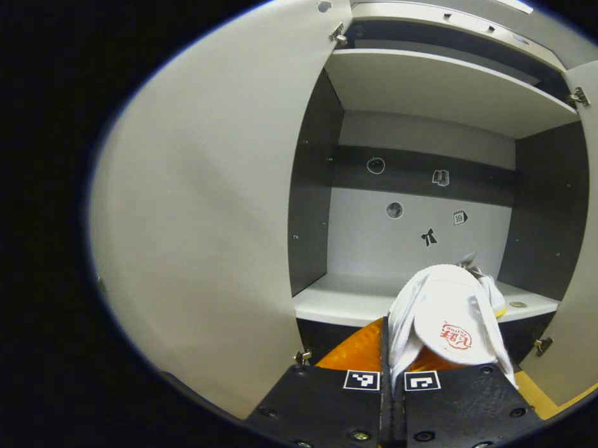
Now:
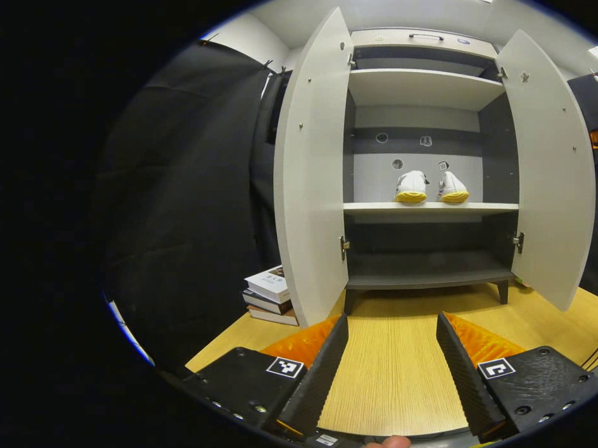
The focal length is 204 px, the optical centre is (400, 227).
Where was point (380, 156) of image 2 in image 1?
[370, 195]
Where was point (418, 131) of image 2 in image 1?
[432, 160]
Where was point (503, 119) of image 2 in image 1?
[561, 161]
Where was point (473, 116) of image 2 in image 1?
[509, 145]
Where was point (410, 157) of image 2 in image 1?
[414, 201]
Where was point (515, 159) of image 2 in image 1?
[570, 233]
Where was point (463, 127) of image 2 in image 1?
[494, 160]
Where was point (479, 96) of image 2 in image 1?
[532, 119]
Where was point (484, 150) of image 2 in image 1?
[516, 197]
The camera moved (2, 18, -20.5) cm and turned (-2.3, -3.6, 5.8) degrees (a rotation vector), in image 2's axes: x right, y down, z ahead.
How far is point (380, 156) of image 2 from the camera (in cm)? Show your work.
In image 1: (370, 195)
Lens distortion: too large to triangulate
Depth ~ 66.0 cm
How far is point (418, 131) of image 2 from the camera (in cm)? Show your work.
In image 1: (432, 160)
Lens distortion: too large to triangulate
Depth ~ 63.9 cm
